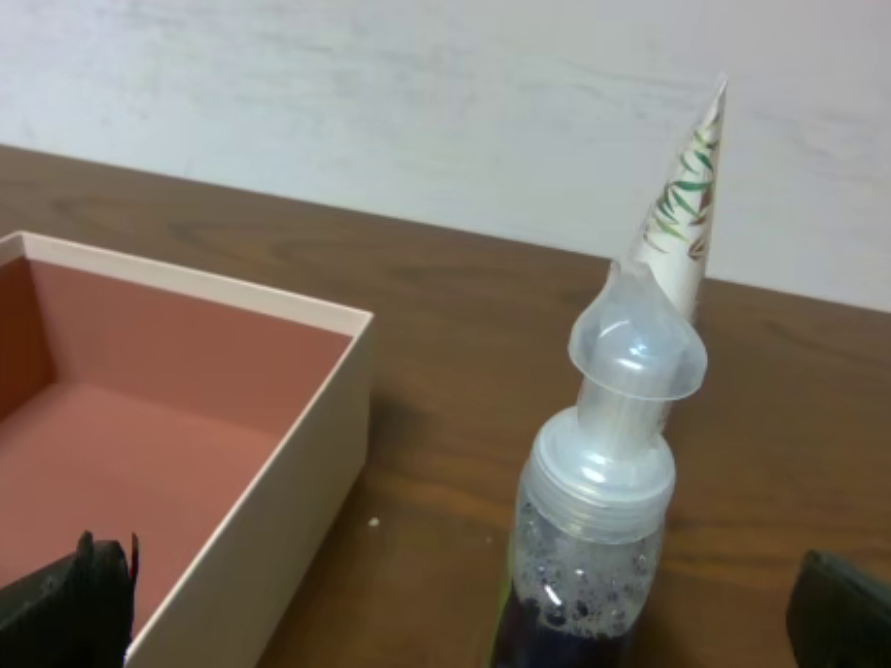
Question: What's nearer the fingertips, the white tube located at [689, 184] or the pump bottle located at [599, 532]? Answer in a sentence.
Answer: It would be the pump bottle.

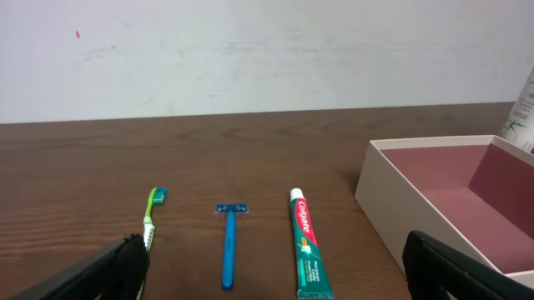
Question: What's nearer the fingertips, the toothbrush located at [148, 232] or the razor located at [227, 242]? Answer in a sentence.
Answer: It would be the razor.

